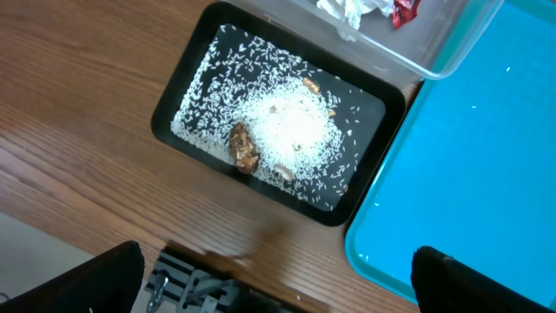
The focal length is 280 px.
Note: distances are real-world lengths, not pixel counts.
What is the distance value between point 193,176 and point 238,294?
164mm

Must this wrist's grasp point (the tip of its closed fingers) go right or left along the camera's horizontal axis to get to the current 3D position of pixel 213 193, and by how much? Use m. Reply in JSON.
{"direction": "left", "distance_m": 0.088}

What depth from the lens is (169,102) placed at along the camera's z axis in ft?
1.204

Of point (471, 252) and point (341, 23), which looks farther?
point (471, 252)

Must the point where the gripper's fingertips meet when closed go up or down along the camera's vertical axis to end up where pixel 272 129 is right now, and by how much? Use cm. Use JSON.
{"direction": "up", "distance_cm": 7.1}

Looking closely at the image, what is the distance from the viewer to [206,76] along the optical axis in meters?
0.377

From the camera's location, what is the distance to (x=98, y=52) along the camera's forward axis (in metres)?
0.382

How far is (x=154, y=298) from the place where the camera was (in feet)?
1.217

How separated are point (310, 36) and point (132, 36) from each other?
0.789ft

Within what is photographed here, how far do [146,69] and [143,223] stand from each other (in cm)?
21.0

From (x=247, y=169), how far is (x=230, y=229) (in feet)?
0.288

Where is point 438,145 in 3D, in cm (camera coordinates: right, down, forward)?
(20.9, -1.5, 36.9)

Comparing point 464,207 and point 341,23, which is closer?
point 341,23

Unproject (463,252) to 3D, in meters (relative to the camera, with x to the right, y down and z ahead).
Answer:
(0.247, 0.127, 0.374)

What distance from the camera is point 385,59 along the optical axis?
11.30 inches

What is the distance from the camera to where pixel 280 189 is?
379 millimetres

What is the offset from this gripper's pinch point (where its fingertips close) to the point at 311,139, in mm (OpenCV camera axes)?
(44, -57, 279)

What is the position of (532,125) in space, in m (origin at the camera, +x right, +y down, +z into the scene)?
(0.330, -0.041, 0.363)

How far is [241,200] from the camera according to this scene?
0.381m

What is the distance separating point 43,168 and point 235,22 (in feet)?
1.091

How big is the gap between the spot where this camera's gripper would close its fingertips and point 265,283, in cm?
32.0

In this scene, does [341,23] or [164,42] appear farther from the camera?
[164,42]

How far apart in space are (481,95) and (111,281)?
43.8cm

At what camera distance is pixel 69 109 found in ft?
1.265

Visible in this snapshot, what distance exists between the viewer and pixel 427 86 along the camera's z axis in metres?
0.362
